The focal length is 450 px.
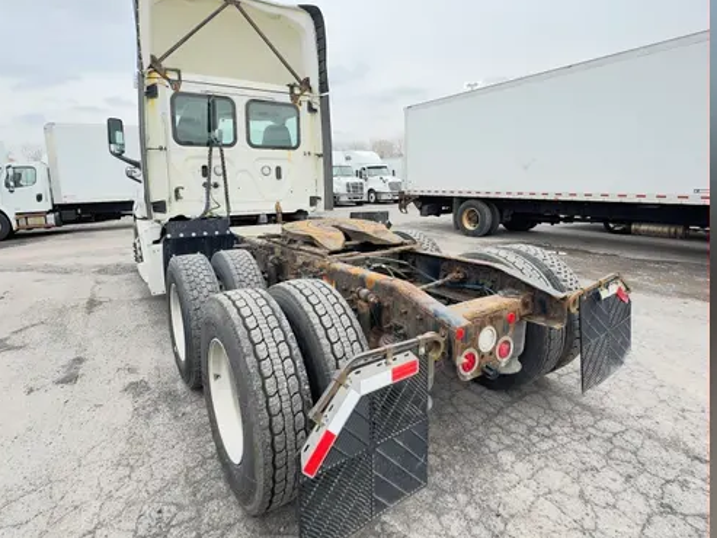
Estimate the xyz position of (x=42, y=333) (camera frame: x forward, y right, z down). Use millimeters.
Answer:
(4795, -3418, 697)

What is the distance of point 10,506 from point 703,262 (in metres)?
10.4

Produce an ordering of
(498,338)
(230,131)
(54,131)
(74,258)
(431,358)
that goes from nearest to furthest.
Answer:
1. (431,358)
2. (498,338)
3. (230,131)
4. (74,258)
5. (54,131)

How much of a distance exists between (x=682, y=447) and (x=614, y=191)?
7.68 meters

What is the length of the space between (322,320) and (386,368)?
61 cm

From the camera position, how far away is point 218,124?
4.96m

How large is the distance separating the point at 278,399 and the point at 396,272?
1890 millimetres

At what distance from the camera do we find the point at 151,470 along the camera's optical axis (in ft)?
8.29

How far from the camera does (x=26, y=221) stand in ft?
43.9

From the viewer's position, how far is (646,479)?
8.25 feet

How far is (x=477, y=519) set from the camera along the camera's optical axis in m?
2.20

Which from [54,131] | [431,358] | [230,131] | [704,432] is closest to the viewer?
[431,358]

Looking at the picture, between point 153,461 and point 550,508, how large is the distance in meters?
2.12

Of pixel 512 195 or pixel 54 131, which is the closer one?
pixel 512 195

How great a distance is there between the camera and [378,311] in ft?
8.66

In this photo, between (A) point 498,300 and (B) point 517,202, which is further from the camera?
(B) point 517,202

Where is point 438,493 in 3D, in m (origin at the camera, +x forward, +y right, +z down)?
(2.37, 0.40, 1.13)

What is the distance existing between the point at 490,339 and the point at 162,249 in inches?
141

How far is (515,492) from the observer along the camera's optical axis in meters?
2.38

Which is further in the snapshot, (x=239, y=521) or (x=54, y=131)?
(x=54, y=131)

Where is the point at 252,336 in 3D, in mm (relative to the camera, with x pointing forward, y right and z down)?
(2110, -499, 314)

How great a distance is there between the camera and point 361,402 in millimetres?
1680

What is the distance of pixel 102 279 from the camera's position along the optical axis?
24.6 ft
